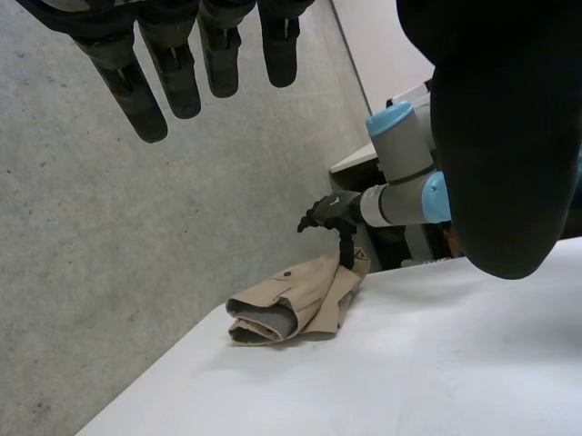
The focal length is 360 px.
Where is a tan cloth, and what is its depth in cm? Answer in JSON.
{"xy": [306, 299], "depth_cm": 55.3}
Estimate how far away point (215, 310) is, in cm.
89.9
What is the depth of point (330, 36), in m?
2.272
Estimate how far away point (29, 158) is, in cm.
63.6
